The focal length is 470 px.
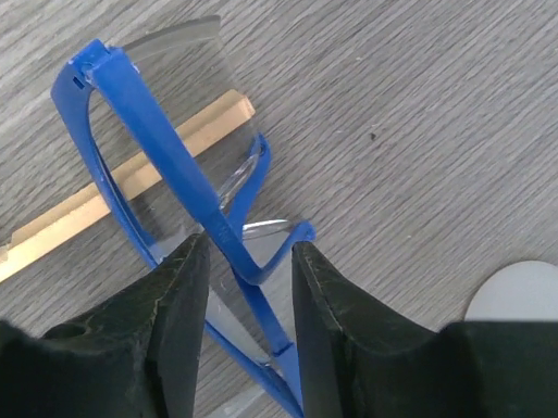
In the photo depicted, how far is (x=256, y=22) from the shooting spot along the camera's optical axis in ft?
0.497

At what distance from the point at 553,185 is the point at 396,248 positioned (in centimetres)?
8.0

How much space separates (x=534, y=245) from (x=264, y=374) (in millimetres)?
136

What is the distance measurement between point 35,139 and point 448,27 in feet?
0.489

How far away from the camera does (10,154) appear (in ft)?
0.457

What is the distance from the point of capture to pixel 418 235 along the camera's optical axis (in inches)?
7.76

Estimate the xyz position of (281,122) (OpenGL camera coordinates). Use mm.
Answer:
(1, 31, -164)

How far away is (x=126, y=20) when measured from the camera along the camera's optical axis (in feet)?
0.456

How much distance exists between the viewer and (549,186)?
0.213 metres

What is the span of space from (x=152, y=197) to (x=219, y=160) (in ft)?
0.083

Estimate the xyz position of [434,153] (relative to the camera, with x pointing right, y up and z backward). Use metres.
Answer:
(0.061, 0.022, -0.188)

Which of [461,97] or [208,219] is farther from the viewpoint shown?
[461,97]

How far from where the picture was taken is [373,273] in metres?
0.196

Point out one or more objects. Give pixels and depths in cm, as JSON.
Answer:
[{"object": "blue goggles", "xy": [158, 164], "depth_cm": 9.9}, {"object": "wooden clamp", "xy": [56, 230], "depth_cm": 14.3}]

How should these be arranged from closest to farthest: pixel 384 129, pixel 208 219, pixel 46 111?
pixel 208 219, pixel 46 111, pixel 384 129

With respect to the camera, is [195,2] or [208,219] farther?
[195,2]

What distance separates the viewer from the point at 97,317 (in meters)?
0.082

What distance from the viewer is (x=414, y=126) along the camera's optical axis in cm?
18.2
